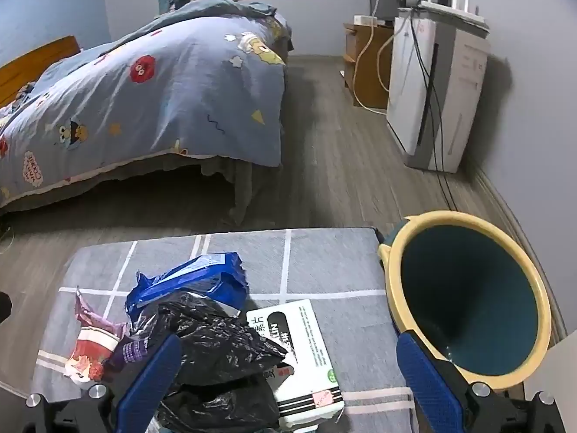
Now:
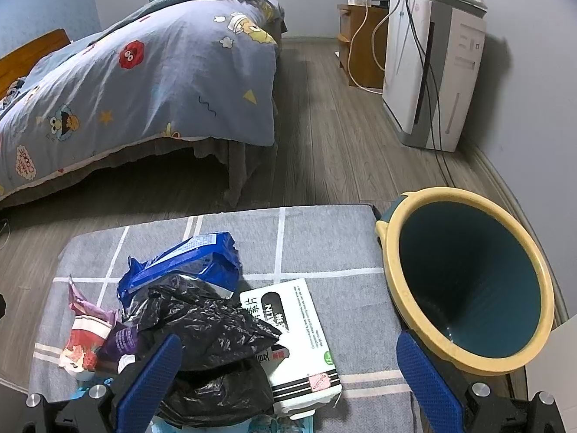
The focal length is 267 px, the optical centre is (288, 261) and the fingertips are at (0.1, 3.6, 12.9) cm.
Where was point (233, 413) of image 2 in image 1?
[241, 425]
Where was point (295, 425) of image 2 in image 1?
out of view
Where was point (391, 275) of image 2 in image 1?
[392, 295]
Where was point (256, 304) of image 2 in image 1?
[263, 323]
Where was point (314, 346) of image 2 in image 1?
[318, 364]
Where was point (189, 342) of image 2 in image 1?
[197, 357]
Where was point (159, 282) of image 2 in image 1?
[168, 299]
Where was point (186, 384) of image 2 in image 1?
[195, 397]
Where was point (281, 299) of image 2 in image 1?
[287, 319]
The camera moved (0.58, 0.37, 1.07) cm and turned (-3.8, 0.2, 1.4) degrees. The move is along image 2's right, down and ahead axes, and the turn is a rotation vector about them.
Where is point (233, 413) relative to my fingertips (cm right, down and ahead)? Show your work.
Match in image 1: (241, 425)
Lens distortion: large, but it mostly cancels out here
Without the rotation = (241, 425) rotated by (3.8, -0.2, -1.4) degrees = (245, 403)
Shift in x = 245 - 233 = 12 px
Pixels from centre = 245 - 288 = -43 px
Depth = (focal length * move right - pixels from centre * move ahead) / shift = (267 * 0.58 - (-43) * 1.07) / 12 = (154.86 - (-46.01)) / 12 = 200.87 / 12 = 16.7 cm
Right of the camera ~ -4.0 cm
Down from the camera ~ 10.8 cm
Offset = (right, down, depth) - fingertips = (-4.0, 10.8, 16.7) - (0.1, 3.6, 12.9) = (-4.1, 7.2, 3.8) cm
Between the fingers? no
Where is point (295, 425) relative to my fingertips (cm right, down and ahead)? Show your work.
Match in image 1: out of view, so can't triangulate
Depth by eye ~ 20.4 cm
Right of the camera ~ 0.6 cm
Down from the camera ~ 14.4 cm
Offset = (right, down, depth) - fingertips = (0.6, 14.4, 20.4) - (0.1, 3.6, 12.9) = (0.5, 10.8, 7.5) cm
Between the fingers? no
